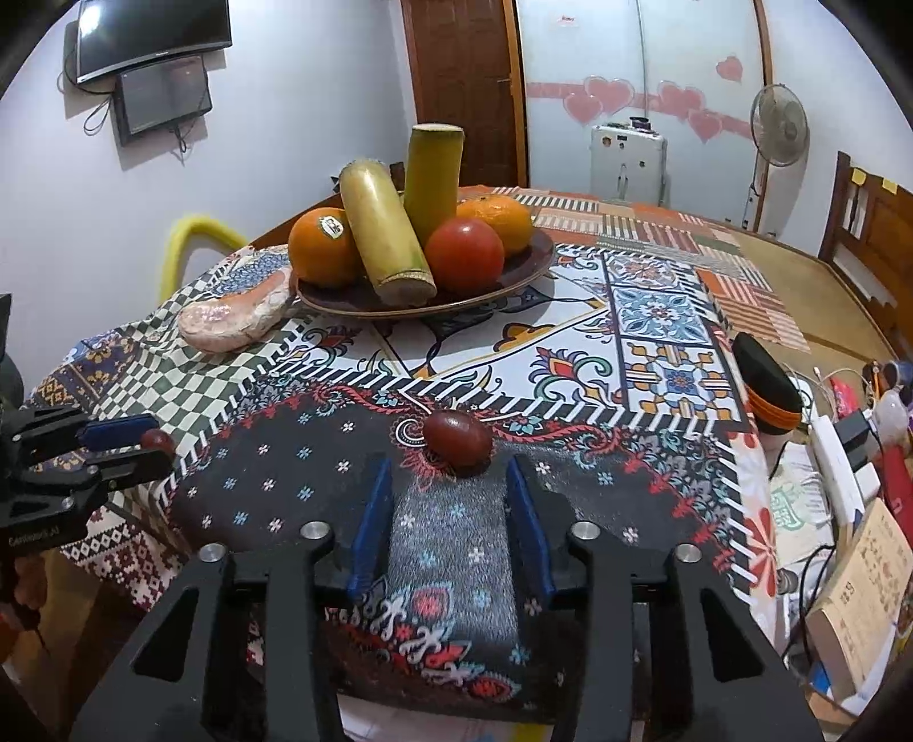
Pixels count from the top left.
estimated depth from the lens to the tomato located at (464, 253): 192 mm
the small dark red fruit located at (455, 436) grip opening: 26 mm
